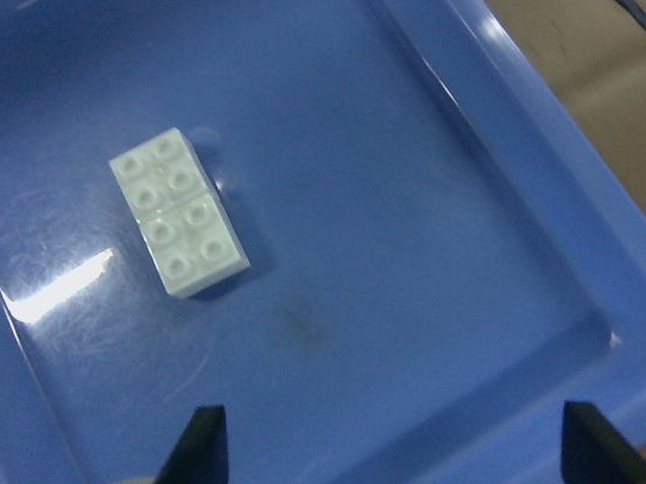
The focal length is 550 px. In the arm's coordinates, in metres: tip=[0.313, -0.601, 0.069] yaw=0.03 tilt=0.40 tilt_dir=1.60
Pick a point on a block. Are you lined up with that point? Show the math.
Block: at (170, 193)
Going straight down, the gripper lands at: (381, 407)
Error right in the picture ≈ -0.085 m
Error up in the picture ≈ 0.087 m
Picture right, in the arm's axes = (cos(yaw), sin(yaw)) = (cos(0.03), sin(0.03)) = (1.000, 0.030)
Picture up, in the arm's axes = (-sin(yaw), cos(yaw)) = (-0.030, 1.000)
Move = error right * picture right + error up * picture up = -0.085 * (1.000, 0.030) + 0.087 * (-0.030, 1.000) = (-0.088, 0.084) m
Target = tip + move = (0.313, -0.601) + (-0.088, 0.084) = (0.225, -0.517) m
Length of the move = sqrt((-0.088)^2 + 0.084^2) = 0.122 m
Lined up (within 0.02 m)? 0.122 >= 0.02, so no
